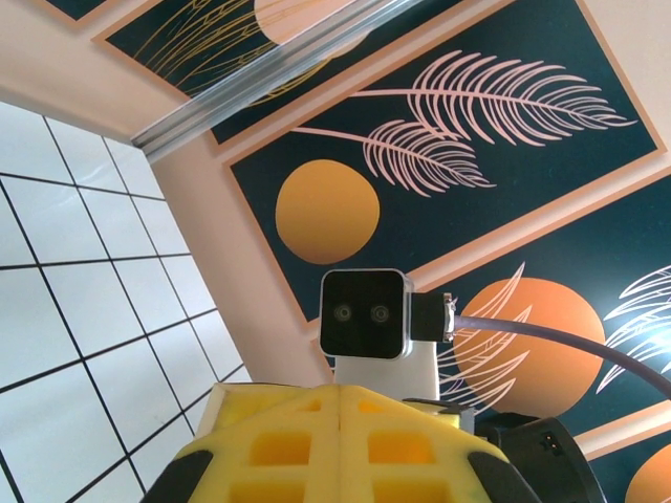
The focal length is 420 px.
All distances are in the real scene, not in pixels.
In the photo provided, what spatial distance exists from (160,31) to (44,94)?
165 millimetres

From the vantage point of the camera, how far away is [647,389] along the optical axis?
0.633 metres

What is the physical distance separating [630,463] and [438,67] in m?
0.698

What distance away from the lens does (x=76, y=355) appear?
1.266 ft

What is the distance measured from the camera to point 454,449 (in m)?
0.064

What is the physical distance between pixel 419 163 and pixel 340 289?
1.735 ft

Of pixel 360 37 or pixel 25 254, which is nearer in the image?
pixel 25 254

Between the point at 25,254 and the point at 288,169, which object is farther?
the point at 288,169

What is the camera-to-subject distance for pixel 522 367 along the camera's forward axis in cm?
66.4

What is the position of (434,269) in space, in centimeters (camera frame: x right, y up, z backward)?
(16.6, -2.6, -68.0)

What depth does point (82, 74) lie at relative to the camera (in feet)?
1.735

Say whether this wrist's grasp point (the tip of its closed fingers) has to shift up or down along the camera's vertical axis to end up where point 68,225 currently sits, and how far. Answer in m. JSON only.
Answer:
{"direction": "up", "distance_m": 0.065}

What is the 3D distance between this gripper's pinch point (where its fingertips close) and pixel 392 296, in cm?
9.9

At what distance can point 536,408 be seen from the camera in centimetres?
66.4

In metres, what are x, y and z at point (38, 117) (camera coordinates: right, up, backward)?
(-0.354, 0.163, -0.492)

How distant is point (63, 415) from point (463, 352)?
553 mm

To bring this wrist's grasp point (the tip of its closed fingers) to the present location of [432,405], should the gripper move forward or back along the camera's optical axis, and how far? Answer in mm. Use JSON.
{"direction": "forward", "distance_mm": 59}

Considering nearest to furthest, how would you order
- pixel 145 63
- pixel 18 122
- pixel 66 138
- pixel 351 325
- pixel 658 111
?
1. pixel 351 325
2. pixel 18 122
3. pixel 66 138
4. pixel 145 63
5. pixel 658 111

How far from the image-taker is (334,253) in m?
0.708

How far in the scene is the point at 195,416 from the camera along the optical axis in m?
0.501

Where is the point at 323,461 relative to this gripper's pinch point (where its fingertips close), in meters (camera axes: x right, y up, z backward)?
(-0.003, 0.003, 0.032)

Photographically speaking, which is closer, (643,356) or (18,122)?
(18,122)

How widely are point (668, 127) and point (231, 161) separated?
2.264 feet

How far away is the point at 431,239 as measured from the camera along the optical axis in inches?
26.77

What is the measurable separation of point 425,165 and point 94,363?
53.5 centimetres

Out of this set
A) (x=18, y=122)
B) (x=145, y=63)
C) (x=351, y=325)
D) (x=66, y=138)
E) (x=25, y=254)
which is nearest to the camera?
(x=351, y=325)

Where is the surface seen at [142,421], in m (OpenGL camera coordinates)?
(-0.196, -0.172, -0.421)
